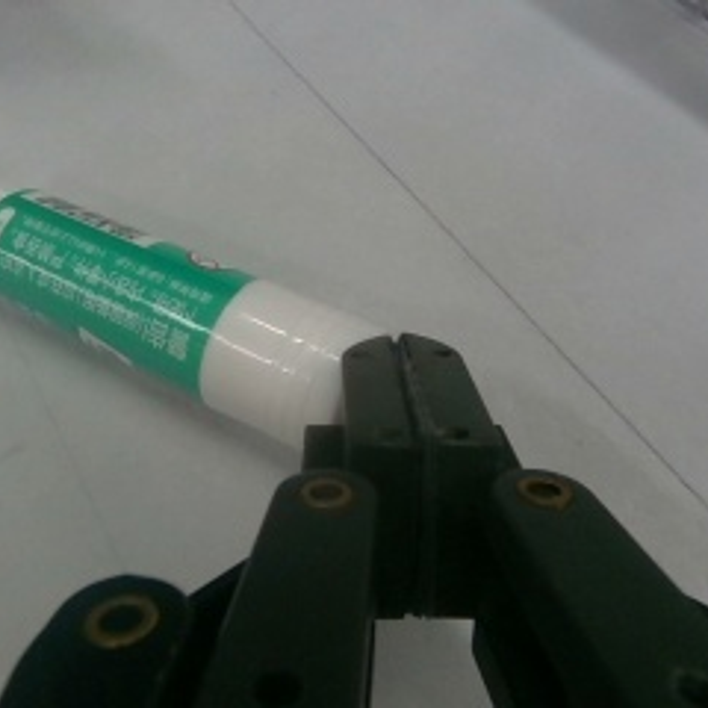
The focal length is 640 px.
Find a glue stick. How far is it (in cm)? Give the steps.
Position in the image: (199, 323)
Opposite edges: (115, 355), (168, 243)
Size in the image = sqrt((168 - 115)^2 + (355 - 243)^2) = 124 px
Real size: about 2.3 cm
Depth = focal length * real size / size in the image = 640 * 2.3 / 124 = 11.9 cm
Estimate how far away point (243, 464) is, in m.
0.124
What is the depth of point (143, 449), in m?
0.128
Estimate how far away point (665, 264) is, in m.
0.130
